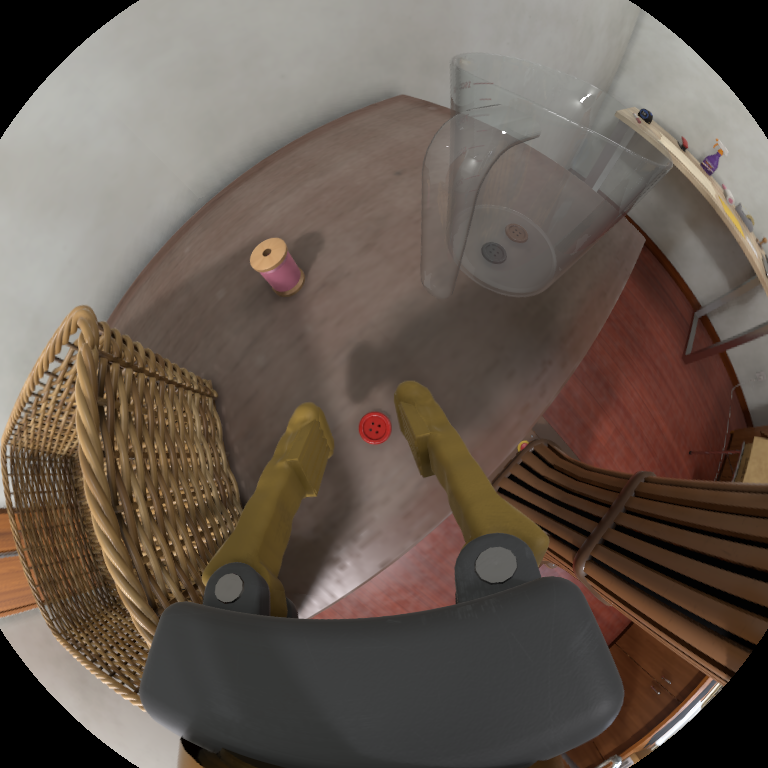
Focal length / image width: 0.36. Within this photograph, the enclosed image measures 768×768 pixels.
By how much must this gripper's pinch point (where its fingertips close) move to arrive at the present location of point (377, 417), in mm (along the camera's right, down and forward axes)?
(6, 4, 42)

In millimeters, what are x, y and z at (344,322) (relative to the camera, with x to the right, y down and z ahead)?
(-28, -44, 192)

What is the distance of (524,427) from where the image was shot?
0.556ft

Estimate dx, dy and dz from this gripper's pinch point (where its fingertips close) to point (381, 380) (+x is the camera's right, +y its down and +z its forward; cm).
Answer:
(0.9, -2.0, 4.8)

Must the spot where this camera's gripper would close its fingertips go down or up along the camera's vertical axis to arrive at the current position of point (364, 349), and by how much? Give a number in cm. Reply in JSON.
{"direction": "up", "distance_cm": 4.1}

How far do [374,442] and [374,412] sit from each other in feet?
0.06

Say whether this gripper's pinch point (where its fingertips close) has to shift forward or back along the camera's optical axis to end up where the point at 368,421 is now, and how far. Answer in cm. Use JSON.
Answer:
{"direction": "forward", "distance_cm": 4.2}

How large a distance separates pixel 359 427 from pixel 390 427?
0.065 ft

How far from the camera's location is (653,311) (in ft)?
3.39

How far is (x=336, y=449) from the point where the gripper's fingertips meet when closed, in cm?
5.4

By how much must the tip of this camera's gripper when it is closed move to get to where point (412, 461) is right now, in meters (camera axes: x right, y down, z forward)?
(0.029, 0.033, 0.037)

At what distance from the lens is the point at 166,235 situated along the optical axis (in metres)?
0.24

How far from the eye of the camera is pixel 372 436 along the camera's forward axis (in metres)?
0.17

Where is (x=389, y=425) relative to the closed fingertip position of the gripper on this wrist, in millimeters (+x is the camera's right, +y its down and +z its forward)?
(14, 9, 39)

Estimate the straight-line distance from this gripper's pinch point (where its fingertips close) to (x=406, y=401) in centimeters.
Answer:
2.8

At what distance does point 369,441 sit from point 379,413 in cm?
1.9

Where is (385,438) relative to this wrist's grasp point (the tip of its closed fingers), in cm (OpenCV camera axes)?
(1.1, 1.7, 3.8)

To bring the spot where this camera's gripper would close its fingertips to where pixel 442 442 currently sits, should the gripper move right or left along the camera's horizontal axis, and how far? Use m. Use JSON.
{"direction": "right", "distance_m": 0.030}

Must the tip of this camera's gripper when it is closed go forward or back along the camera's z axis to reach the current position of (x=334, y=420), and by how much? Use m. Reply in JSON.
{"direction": "forward", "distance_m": 0.045}

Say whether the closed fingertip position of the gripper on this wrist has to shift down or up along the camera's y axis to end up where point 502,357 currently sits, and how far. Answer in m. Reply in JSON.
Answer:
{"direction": "up", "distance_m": 0.036}
